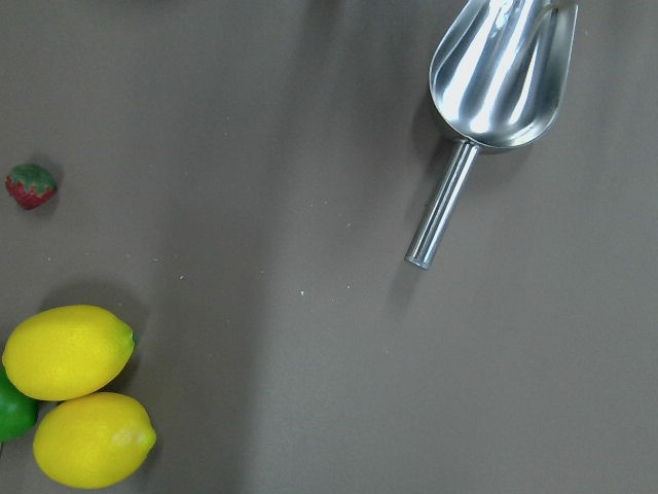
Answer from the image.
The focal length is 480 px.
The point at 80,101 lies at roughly 0.373 metres from the camera.
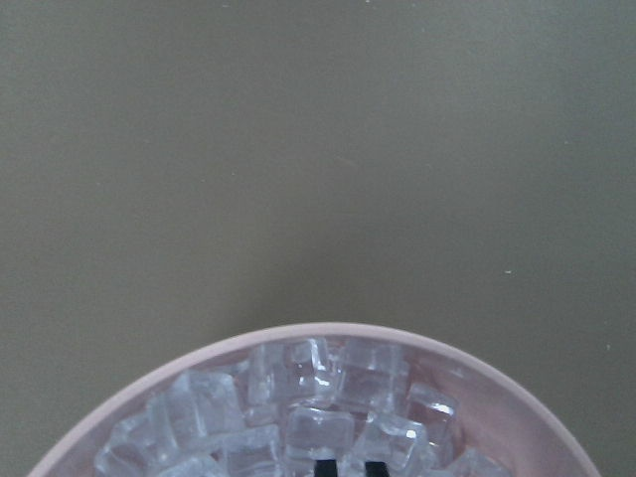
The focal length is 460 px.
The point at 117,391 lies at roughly 0.216 metres from the camera.
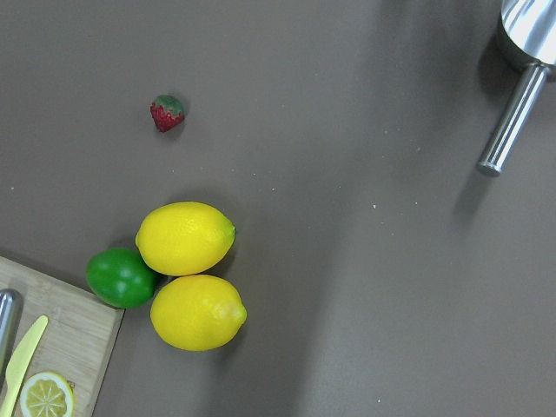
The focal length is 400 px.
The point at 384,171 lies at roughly 0.374 metres from the camera.
